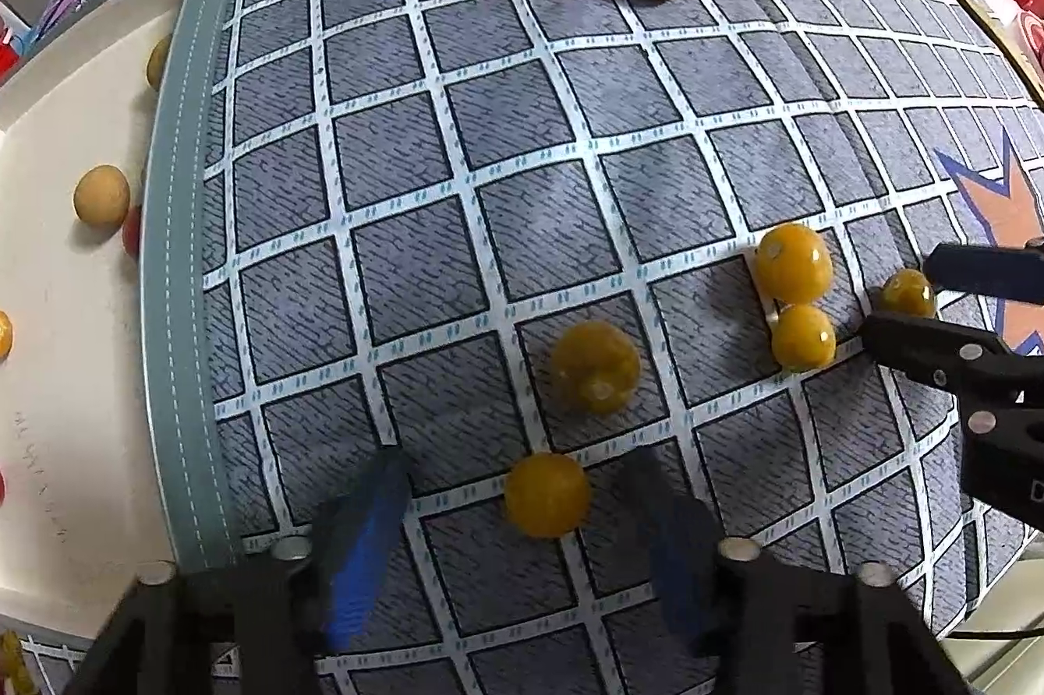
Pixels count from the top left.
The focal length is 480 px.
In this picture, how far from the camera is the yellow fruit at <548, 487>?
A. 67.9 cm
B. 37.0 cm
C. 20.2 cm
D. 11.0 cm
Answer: D. 11.0 cm
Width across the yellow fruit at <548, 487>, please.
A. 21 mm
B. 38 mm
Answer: A. 21 mm
